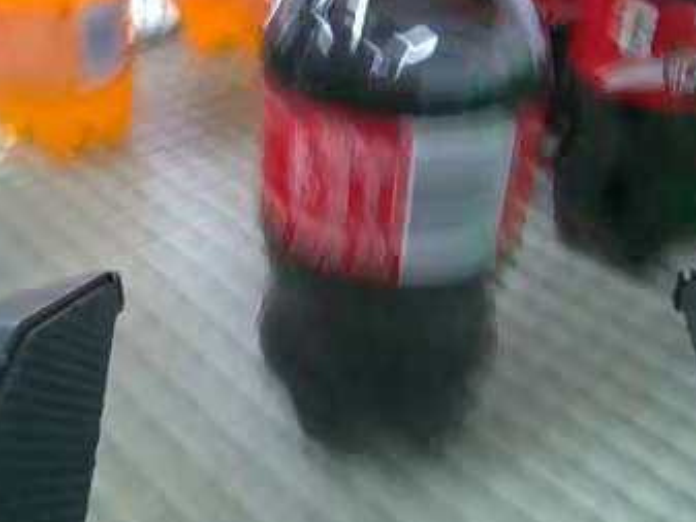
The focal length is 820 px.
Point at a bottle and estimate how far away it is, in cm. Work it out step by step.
Position in the image: (405, 48)
Edge pixels: (264, 98), (541, 103)
Apparent span = √((541 − 264)² + (103 − 98)²) = 277 px
Real span ≈ 6.1 cm
Distance from the camera = focal length × real span / apparent span = 820 × 6.1 / 277 = 18.1 cm
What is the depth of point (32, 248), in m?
0.295
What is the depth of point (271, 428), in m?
0.227
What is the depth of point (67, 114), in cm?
32.5
